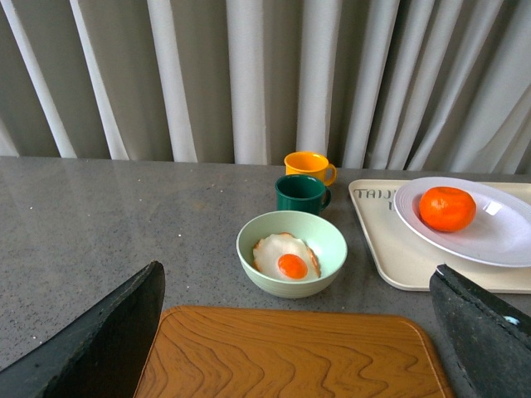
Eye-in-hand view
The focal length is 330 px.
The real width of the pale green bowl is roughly one hundred twenty-five millimetres.
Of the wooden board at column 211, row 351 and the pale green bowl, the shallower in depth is the wooden board.
